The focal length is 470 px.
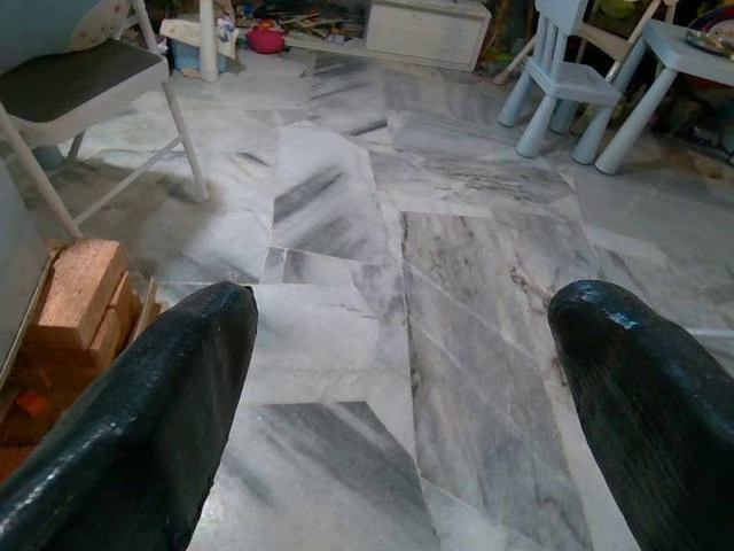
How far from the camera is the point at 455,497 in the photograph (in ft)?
2.803

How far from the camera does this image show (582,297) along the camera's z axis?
9.1 centimetres

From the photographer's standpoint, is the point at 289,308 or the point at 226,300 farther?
the point at 289,308

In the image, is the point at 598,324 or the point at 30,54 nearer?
the point at 598,324

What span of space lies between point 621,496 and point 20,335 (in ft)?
2.726

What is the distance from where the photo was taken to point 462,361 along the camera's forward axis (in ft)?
3.503

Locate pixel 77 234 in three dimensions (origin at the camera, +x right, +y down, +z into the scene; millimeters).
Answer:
(-572, -69, 898)

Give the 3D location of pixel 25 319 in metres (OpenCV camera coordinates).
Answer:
(-0.526, 0.076, 0.702)

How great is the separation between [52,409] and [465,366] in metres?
0.821

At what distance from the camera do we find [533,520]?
852 millimetres

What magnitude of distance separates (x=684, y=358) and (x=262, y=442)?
884 mm

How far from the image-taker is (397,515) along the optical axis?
32.10 inches

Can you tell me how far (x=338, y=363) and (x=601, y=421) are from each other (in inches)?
37.18

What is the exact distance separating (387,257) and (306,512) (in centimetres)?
67.4

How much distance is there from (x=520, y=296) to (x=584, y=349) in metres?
1.222

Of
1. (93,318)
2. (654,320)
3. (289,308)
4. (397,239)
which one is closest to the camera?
(654,320)

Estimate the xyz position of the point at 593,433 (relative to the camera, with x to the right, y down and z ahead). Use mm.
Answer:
(43, 31, 89)

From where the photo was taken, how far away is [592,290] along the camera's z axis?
9.2 centimetres

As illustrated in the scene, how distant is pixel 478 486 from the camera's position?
876 mm

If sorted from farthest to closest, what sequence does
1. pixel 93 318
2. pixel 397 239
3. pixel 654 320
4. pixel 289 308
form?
1. pixel 397 239
2. pixel 289 308
3. pixel 93 318
4. pixel 654 320

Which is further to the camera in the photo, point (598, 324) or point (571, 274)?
point (571, 274)

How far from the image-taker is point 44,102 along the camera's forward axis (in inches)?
32.18

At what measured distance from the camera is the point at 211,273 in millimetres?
1122
